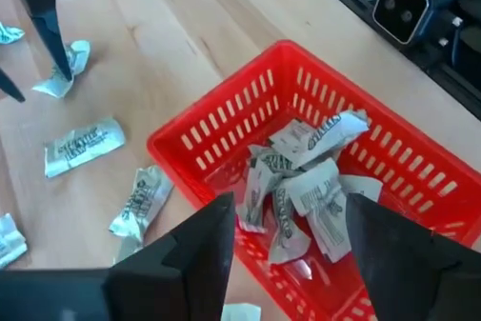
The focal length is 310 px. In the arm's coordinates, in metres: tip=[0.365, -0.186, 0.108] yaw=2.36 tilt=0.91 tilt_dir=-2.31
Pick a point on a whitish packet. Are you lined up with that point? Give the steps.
Whitish packet: pixel (92, 140)
Spot straight below the gripper: (289, 260)
Offset right in the picture ≈ -0.146 m
Offset up in the picture ≈ 0.090 m
Picture right, in the arm's axes = (cos(yaw), sin(yaw)) = (cos(2.36), sin(2.36)) = (-0.710, 0.704)
Picture up, in the arm's axes = (-sin(yaw), cos(yaw)) = (-0.704, -0.710)
Move = offset right · picture right + offset up · picture up = -0.146 · (-0.710, 0.704) + 0.090 · (-0.704, -0.710) = (0.040, -0.167) m
New position = tip + move = (0.365, -0.186) + (0.040, -0.167) = (0.405, -0.353) m
Length of the move = √(0.040² + (-0.167)²) = 0.172 m
Lined up (within 0.02 m)? 0.172 ≥ 0.02, so no
